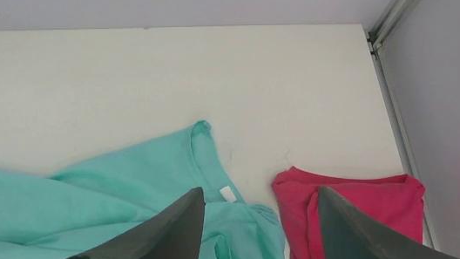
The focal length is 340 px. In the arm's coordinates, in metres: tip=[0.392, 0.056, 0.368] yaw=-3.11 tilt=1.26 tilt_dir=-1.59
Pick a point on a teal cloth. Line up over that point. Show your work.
Teal cloth: pixel (40, 221)
Spot straight below the gripper: (228, 257)
Error right in the image ≈ -0.254 m
Error up in the image ≈ 0.046 m
Image right, in the arm's axes = (cos(yaw), sin(yaw)) = (cos(-3.11), sin(-3.11)) = (-1.000, -0.032)
Image up, in the arm's axes = (-sin(yaw), cos(yaw)) = (0.032, -1.000)
Move = error right · image right + error up · image up = -0.254 · (-1.000, -0.032) + 0.046 · (0.032, -1.000) = (0.255, -0.038) m
Goal = tip + move = (0.392, 0.056) + (0.255, -0.038) = (0.647, 0.018) m
Length of the move = √(0.255² + (-0.038)²) = 0.258 m
Lined up to begin with (within 0.02 m)? 0.258 ≥ 0.02, so no
